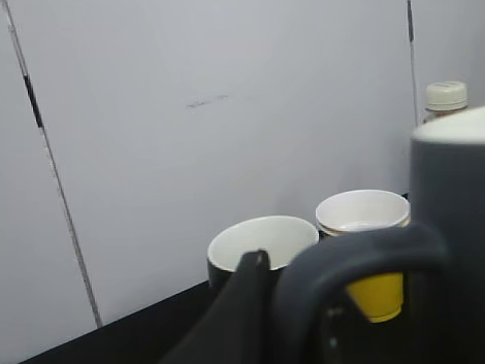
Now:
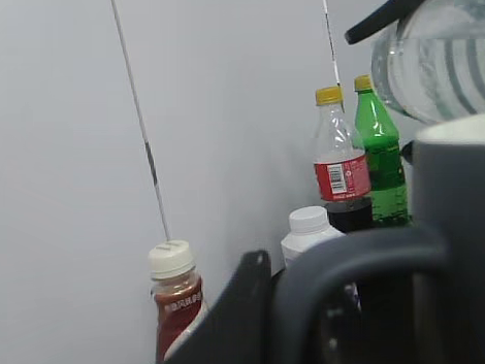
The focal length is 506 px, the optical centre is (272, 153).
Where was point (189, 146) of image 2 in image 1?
[445, 9]
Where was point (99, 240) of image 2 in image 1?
[359, 85]
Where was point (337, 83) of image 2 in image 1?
out of view
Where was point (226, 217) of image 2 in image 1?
[468, 84]
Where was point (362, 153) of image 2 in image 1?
out of view
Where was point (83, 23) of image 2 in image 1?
out of view
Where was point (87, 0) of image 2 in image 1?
out of view
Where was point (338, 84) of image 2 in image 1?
out of view
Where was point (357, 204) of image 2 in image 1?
out of view
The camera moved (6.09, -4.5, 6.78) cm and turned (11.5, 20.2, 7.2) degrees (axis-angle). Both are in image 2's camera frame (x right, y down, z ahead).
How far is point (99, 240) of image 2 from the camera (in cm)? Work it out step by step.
Same point in image 1: (359, 85)
Lens distortion: small
Corrected for the turn = (359, 85) rotated by (-11.5, -20.2, -7.2) degrees = (176, 189)
Parallax in x = 176 - 99 = 77 px
Pixels from centre = 176 - 272 = -96 px
Depth = (focal length · move right - pixels from centre · move ahead) / parallax = (506 · 6.09 - (-96) · 6.78) / 77 = (3081.54 - (-650.88)) / 77 = 3732.42 / 77 = 48.5 cm
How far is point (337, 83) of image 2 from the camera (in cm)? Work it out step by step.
Same point in image 1: out of view, so can't triangulate
Estimated depth ≈ 85.9 cm
